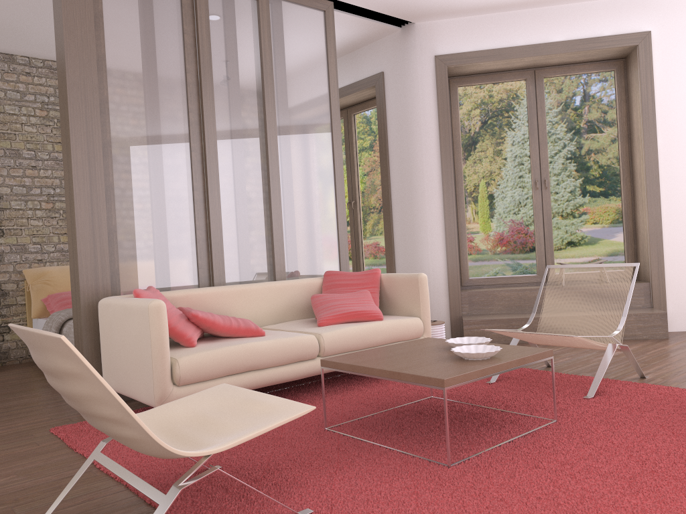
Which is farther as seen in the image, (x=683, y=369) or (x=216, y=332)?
(x=683, y=369)

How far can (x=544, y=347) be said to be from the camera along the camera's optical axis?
17.3 ft

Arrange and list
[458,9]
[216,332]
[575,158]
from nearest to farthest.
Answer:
1. [216,332]
2. [458,9]
3. [575,158]

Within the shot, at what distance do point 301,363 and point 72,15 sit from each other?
8.94ft

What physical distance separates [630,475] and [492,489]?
0.55 metres

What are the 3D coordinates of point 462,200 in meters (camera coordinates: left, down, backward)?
(-1.28, -0.60, -6.34)

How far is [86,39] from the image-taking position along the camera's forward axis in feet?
13.0

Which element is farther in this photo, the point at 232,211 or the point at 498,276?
the point at 498,276

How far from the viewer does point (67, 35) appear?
153 inches

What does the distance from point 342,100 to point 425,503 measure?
18.6 feet

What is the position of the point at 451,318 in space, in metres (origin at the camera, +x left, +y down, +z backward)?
(-1.10, 0.62, -6.01)

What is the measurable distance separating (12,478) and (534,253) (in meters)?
5.09

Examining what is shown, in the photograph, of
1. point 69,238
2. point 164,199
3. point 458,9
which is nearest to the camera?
point 69,238

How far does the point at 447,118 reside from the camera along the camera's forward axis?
599 centimetres

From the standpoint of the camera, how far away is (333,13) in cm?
538

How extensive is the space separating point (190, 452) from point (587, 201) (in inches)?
212

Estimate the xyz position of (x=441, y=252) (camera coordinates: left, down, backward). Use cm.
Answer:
(-100, -4, -605)

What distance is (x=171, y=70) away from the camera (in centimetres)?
447

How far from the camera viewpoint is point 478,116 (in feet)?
20.7

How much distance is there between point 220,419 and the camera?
2.31 metres

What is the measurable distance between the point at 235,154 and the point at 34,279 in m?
2.91

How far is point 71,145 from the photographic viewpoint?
3876mm

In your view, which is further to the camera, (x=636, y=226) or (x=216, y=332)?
(x=636, y=226)
